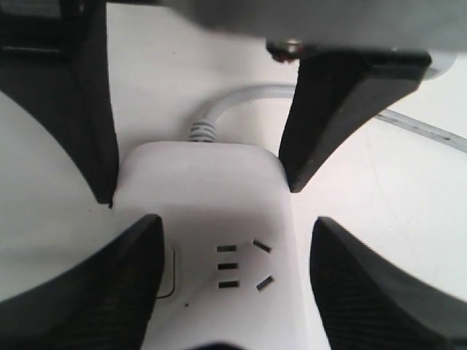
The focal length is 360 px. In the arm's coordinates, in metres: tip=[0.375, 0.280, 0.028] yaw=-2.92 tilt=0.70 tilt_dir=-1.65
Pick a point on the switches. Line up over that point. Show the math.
Switches: pixel (169, 273)
Going straight down, the gripper lands at: (227, 260)
Error right in the image ≈ -0.021 m
Error up in the image ≈ -0.005 m
Image right, in the arm's axes = (cos(yaw), sin(yaw)) = (cos(-2.92), sin(-2.92)) = (-0.976, -0.220)
Image up, in the arm's axes = (-sin(yaw), cos(yaw)) = (0.220, -0.976)
Move = error right × image right + error up × image up = -0.021 × (-0.976, -0.220) + (-0.005) × (0.220, -0.976) = (0.019, 0.009) m
New position = tip + move = (0.375, 0.280) + (0.019, 0.009) = (0.394, 0.289) m
Distance to move = √(0.019² + 0.009²) = 0.021 m
Lined up to begin with (within 0.02 m)? 0.021 ≥ 0.02, so no
